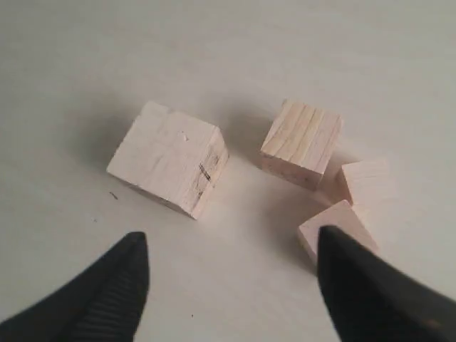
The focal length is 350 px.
Sweeping your eyes across this photo in one direction, from which side, right or left, should you start so that the smallest block at <366, 184> is seen before the largest cube at <172, 154>?
[A] right
[B] left
=> A
To bring the largest cube at <172, 154> toward the smallest block at <366, 184>, should the gripper drag it leftward in the image?
[A] yes
[B] no
=> B
